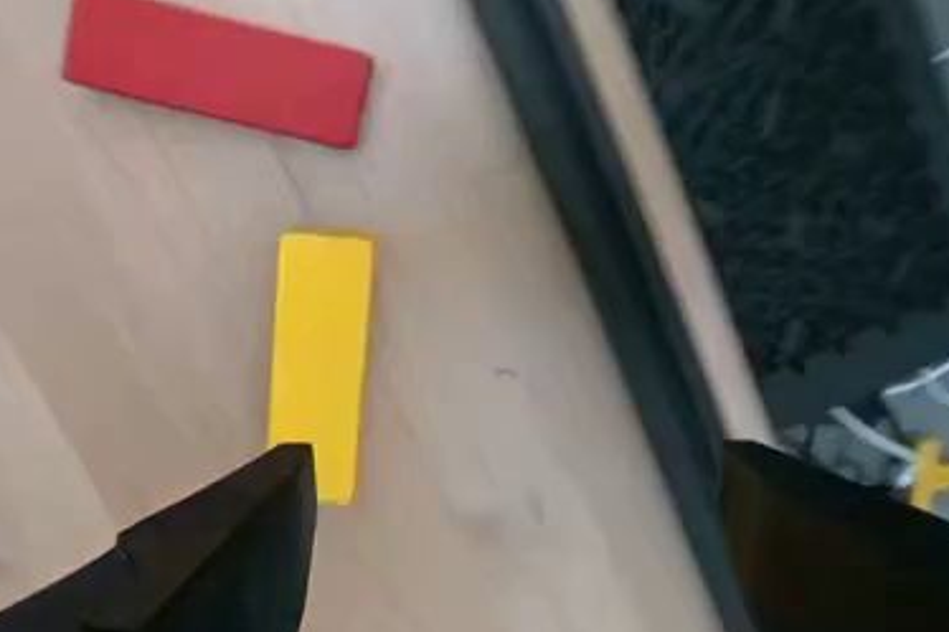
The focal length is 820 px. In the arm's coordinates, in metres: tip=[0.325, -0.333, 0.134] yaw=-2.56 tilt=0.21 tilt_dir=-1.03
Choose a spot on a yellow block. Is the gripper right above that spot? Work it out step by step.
Yellow block: at (323, 359)
Going straight down, the gripper lands at: (475, 332)
Gap right in the picture ~ -0.044 m
Gap up in the picture ~ -0.006 m
Picture right, in the arm's axes = (cos(yaw), sin(yaw)) = (cos(-2.56), sin(-2.56)) = (-0.836, -0.549)
Picture up, in the arm's axes = (-sin(yaw), cos(yaw)) = (0.549, -0.836)
Move = gap right * picture right + gap up * picture up = -0.044 * (-0.836, -0.549) + (-0.006) * (0.549, -0.836) = (0.033, 0.029) m
Goal = tip + move = (0.325, -0.333) + (0.033, 0.029) = (0.358, -0.304) m
Distance to move = sqrt(0.033**2 + 0.029**2) = 0.044 m
Lined up (within 0.02 m)? 0.044 >= 0.02, so no
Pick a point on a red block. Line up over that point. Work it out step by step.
Red block: at (216, 64)
Going straight down, the gripper lands at: (475, 332)
Gap right in the picture ~ -0.068 m
Gap up in the picture ~ 0.073 m
Picture right, in the arm's axes = (cos(yaw), sin(yaw)) = (cos(-2.56), sin(-2.56)) = (-0.836, -0.549)
Picture up, in the arm's axes = (-sin(yaw), cos(yaw)) = (0.549, -0.836)
Move = gap right * picture right + gap up * picture up = -0.068 * (-0.836, -0.549) + 0.073 * (0.549, -0.836) = (0.097, -0.024) m
Goal = tip + move = (0.325, -0.333) + (0.097, -0.024) = (0.422, -0.357) m
Distance to move = sqrt(0.097**2 + (-0.024)**2) = 0.100 m
Lined up before the move (within 0.02 m)? 0.100 >= 0.02, so no
